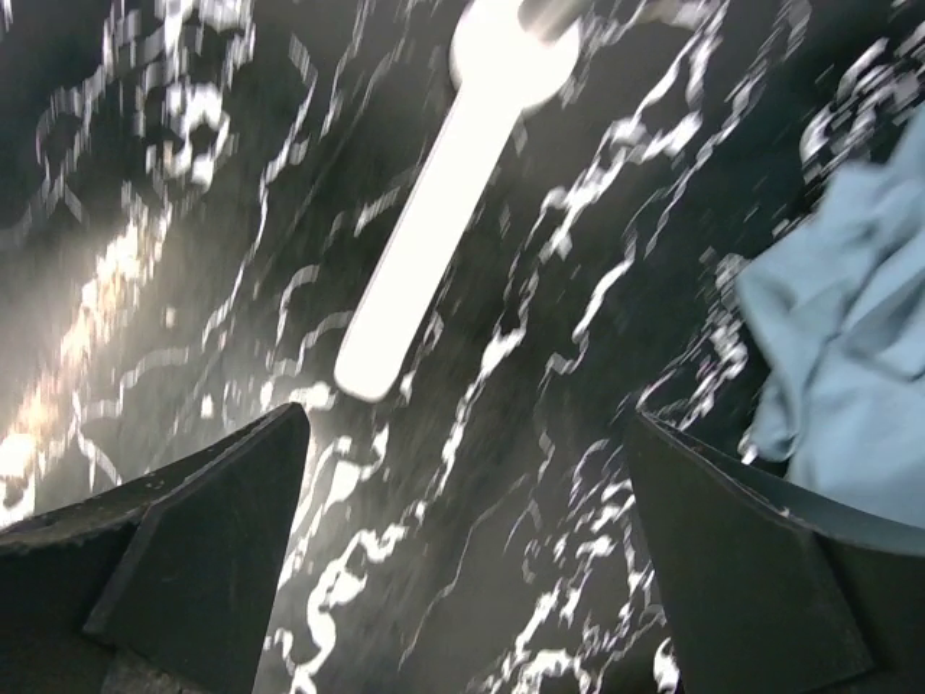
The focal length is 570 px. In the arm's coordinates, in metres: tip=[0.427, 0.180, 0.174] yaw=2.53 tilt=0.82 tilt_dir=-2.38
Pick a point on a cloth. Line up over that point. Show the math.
Cloth: pixel (833, 297)
Where the gripper would land: (404, 368)
Error right in the picture ≈ 0.252 m
Error up in the picture ≈ 0.038 m
Picture right, in the arm's axes = (cos(yaw), sin(yaw)) = (cos(2.53), sin(2.53)) = (-0.819, 0.574)
Picture up, in the arm's axes = (-sin(yaw), cos(yaw)) = (-0.574, -0.819)
Move = error right × picture right + error up × picture up = 0.252 × (-0.819, 0.574) + 0.038 × (-0.574, -0.819) = (-0.228, 0.114) m
Goal = tip + move = (0.427, 0.180) + (-0.228, 0.114) = (0.199, 0.294) m
Length of the move = √((-0.228)² + 0.114²) = 0.255 m
Already lined up (within 0.02 m)? 0.255 ≥ 0.02, so no
